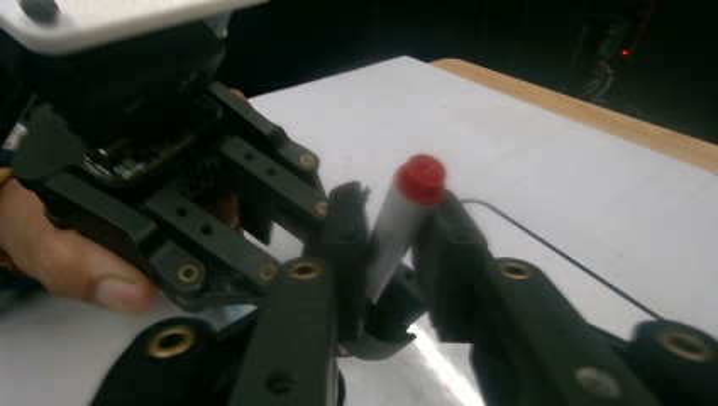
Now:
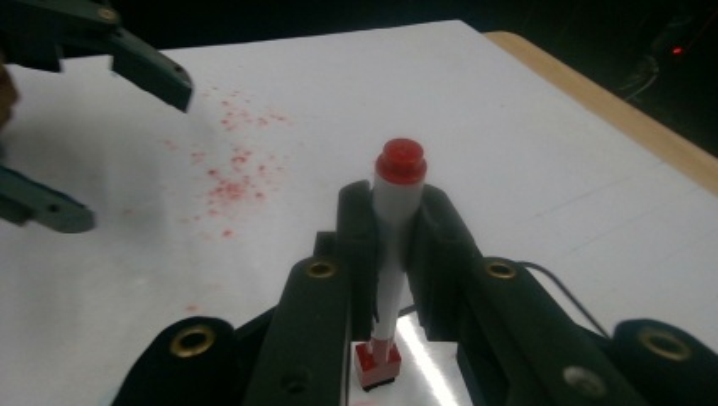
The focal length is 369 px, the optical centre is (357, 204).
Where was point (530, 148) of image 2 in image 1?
[471, 131]
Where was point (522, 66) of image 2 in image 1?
[461, 79]
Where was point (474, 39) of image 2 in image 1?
[420, 67]
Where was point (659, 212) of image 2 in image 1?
[576, 155]
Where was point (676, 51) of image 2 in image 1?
[624, 53]
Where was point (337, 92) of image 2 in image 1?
[316, 121]
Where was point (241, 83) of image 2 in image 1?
hidden
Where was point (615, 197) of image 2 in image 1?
[540, 151]
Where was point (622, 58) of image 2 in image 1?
[576, 67]
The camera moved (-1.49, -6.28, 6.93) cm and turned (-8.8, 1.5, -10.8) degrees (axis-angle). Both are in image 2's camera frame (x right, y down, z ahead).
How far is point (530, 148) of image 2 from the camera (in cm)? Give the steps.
Same point in image 1: (471, 131)
Lens distortion: small
Without the rotation = (471, 131) rotated by (8.8, -1.5, 10.8) degrees = (482, 94)
Shift in y = 94 − 148 = -54 px
Pixels from centre = 94 − 204 = -110 px
Depth = (focal length × move down − pixels from centre × move ahead) ÷ shift = (369 × (-6.28) − (-110) × 6.93) ÷ (-54) = (-2317.32 − (-762.3)) ÷ (-54) = -1555.02 ÷ (-54) = 28.8 cm
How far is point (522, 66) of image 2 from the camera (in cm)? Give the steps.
Same point in image 1: (461, 79)
Lens distortion: small
Without the rotation = (461, 79) rotated by (8.8, -1.5, 10.8) degrees = (485, 36)
Shift in x = 485 − 522 = -37 px
Pixels from centre = 485 − 357 = 128 px
Depth = (focal length × move right − pixels from centre × move ahead) ÷ shift = (369 × (-1.49) − 128 × 6.93) ÷ (-37) = (-549.81 − 887.04) ÷ (-37) = -1436.85 ÷ (-37) = 38.8 cm
